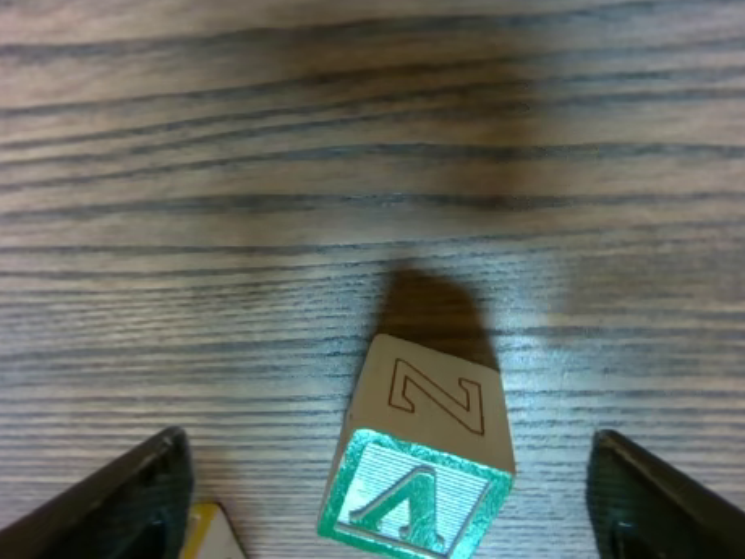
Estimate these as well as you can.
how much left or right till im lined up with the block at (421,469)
right by 0.6 centimetres
